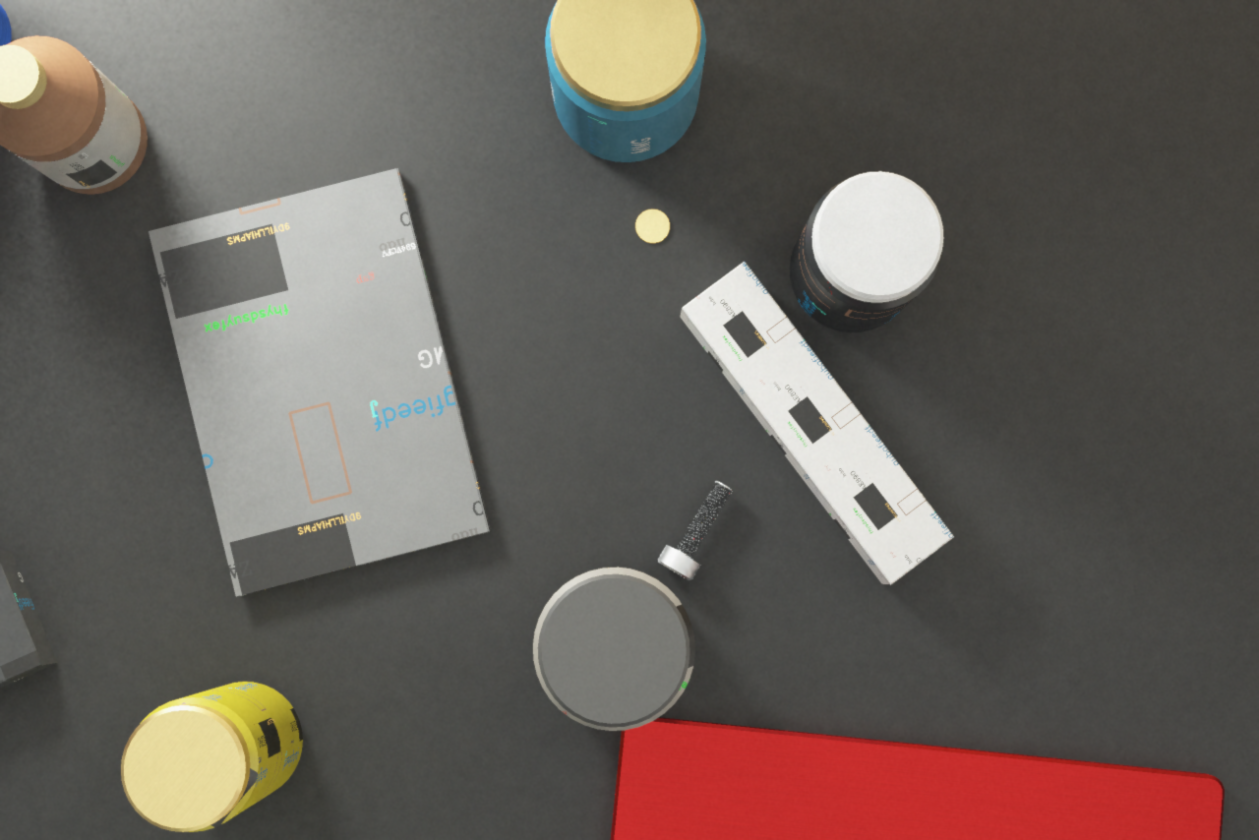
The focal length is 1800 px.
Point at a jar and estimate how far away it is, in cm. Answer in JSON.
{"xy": [866, 252], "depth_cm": 93.5}
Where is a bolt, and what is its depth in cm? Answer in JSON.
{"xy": [684, 555], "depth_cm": 101.9}
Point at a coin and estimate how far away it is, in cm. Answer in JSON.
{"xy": [652, 226], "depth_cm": 105.5}
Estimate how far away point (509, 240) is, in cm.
105.6
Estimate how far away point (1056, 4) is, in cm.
106.8
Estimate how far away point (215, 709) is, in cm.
90.2
